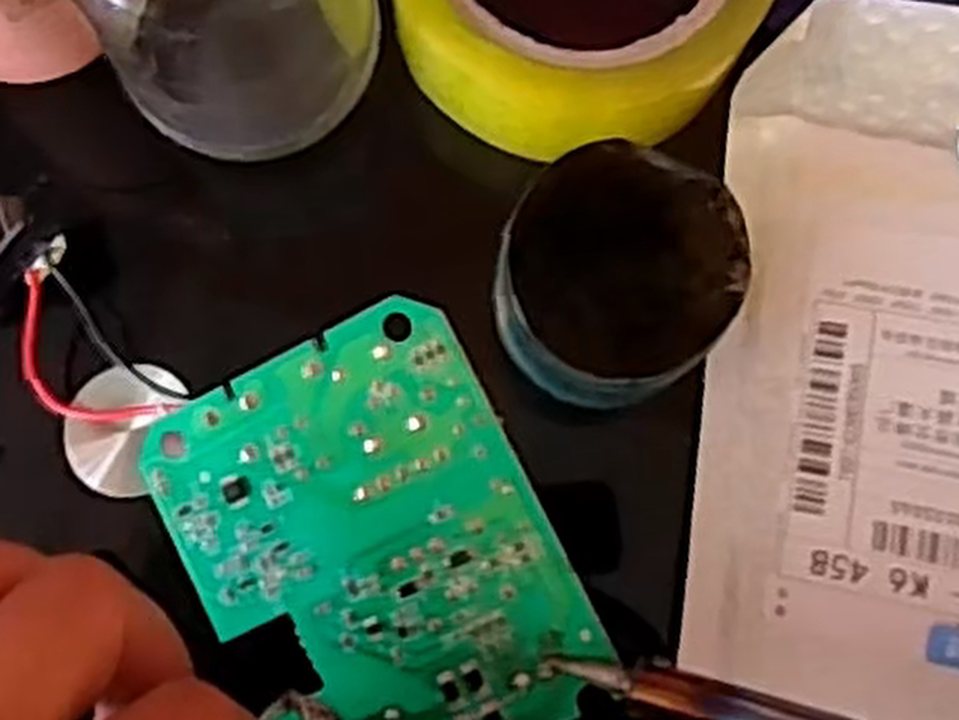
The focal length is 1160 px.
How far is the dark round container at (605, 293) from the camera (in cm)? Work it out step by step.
Edges: (617, 140), (617, 411)
True span ~ 6.8 cm
Span in pixels = 411 - 140 = 271 px
Distance = focal length * true span / span in pixels = 1160 * 6.8 / 271 = 29.1 cm
